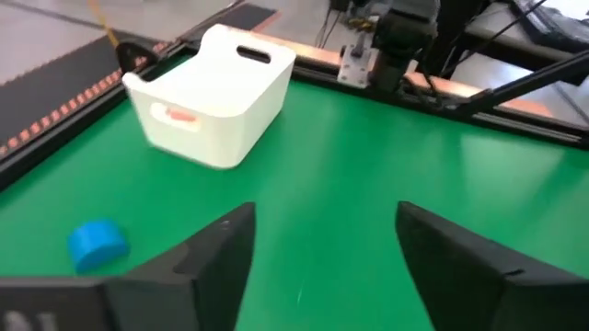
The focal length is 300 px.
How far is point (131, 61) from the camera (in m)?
0.476
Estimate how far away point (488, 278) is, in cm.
6.2
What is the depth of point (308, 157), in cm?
38.0
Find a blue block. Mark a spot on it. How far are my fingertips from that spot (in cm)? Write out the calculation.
Where the fingertips would meet: pixel (324, 220), depth ≈ 11.0 cm
Blue block: pixel (97, 243), depth ≈ 23.4 cm
Ahead = object depth - fingertip depth = 23.4 - 11.0 = 12.4 cm
Right of the fingertips ≈ -16.8 cm
Down from the fingertips ≈ 4.0 cm
Total distance = √(ahead² + right² + down²) = √(12.4² + (-16.8)² + 4.0²) = 21.3 cm
